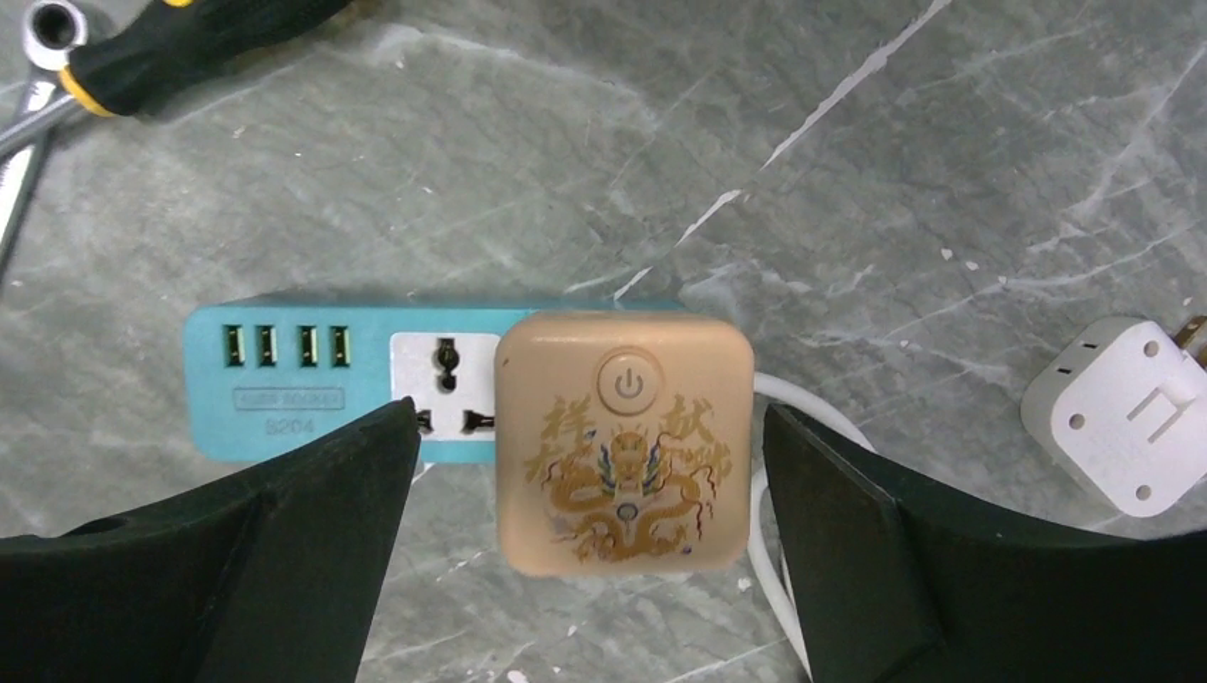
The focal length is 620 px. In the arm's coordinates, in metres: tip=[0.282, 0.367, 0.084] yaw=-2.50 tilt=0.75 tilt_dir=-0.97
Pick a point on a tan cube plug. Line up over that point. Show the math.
Tan cube plug: at (625, 443)
Going straight down, the gripper lands at: (590, 416)
Error right in the image ~ 0.007 m
Error up in the image ~ -0.002 m
Image right, in the arm's axes = (cos(yaw), sin(yaw)) = (cos(-2.50), sin(-2.50)) = (-0.801, -0.598)
Image up, in the arm's axes = (-sin(yaw), cos(yaw)) = (0.598, -0.801)
Move = error right * image right + error up * image up = 0.007 * (-0.801, -0.598) + (-0.002) * (0.598, -0.801) = (-0.007, -0.003) m
Goal = tip + move = (0.282, 0.367) + (-0.007, -0.003) = (0.275, 0.364) m
Distance to move = sqrt((-0.007)**2 + (-0.003)**2) = 0.008 m
Already lined up (within 0.02 m)? 0.008 < 0.02, so yes
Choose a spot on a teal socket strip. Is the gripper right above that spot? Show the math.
Teal socket strip: at (285, 386)
Going straight down, the gripper lands at: (590, 416)
Error right in the image ~ -0.092 m
Error up in the image ~ -0.001 m
Image right, in the arm's axes = (cos(yaw), sin(yaw)) = (cos(-2.50), sin(-2.50)) = (-0.801, -0.598)
Image up, in the arm's axes = (-sin(yaw), cos(yaw)) = (0.598, -0.801)
Move = error right * image right + error up * image up = -0.092 * (-0.801, -0.598) + (-0.001) * (0.598, -0.801) = (0.073, 0.056) m
Goal = tip + move = (0.282, 0.367) + (0.073, 0.056) = (0.355, 0.423) m
Distance to move = sqrt(0.073**2 + 0.056**2) = 0.092 m
Lined up (within 0.02 m)? 0.092 >= 0.02, so no
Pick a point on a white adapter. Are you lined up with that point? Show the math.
White adapter: at (1125, 413)
Going straight down, the gripper lands at: (590, 416)
Error right in the image ~ 0.191 m
Error up in the image ~ -0.017 m
Image right, in the arm's axes = (cos(yaw), sin(yaw)) = (cos(-2.50), sin(-2.50)) = (-0.801, -0.598)
Image up, in the arm's axes = (-sin(yaw), cos(yaw)) = (0.598, -0.801)
Move = error right * image right + error up * image up = 0.191 * (-0.801, -0.598) + (-0.017) * (0.598, -0.801) = (-0.163, -0.101) m
Goal = tip + move = (0.282, 0.367) + (-0.163, -0.101) = (0.119, 0.266) m
Distance to move = sqrt((-0.163)**2 + (-0.101)**2) = 0.192 m
Lined up (within 0.02 m)? 0.192 >= 0.02, so no
